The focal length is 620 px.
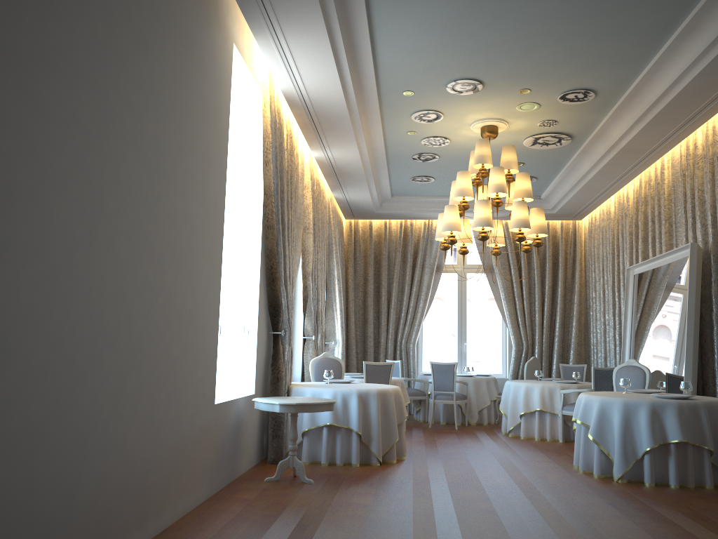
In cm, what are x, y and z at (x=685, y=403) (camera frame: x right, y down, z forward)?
(325, 133, 619)

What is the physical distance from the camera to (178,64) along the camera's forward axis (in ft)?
14.5

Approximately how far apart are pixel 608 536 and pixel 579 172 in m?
6.96

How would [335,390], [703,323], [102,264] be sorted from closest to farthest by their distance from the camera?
1. [102,264]
2. [335,390]
3. [703,323]

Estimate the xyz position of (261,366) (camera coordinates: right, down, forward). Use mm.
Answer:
(-1093, 1093, 6995)

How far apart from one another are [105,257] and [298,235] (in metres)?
5.07

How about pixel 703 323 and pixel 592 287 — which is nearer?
pixel 703 323

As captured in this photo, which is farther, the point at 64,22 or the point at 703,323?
the point at 703,323

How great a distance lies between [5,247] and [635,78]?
659 centimetres

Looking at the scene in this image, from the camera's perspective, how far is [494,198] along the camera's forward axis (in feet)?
25.6

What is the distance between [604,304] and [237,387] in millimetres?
7788

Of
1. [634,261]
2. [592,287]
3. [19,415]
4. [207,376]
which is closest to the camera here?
[19,415]

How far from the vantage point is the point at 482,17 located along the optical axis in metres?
5.74

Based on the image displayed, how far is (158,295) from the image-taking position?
4.12 meters

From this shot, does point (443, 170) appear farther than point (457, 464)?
Yes

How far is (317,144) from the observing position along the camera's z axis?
28.2 ft

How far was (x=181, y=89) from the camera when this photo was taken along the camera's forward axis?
4491 millimetres

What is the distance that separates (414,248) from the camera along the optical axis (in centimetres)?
1339

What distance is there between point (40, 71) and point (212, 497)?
146 inches

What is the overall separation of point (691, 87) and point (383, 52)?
10.6 ft

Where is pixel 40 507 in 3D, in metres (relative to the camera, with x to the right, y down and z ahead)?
(-1.45, 1.08, 2.84)

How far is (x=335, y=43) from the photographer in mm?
5865

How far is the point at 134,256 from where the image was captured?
149 inches
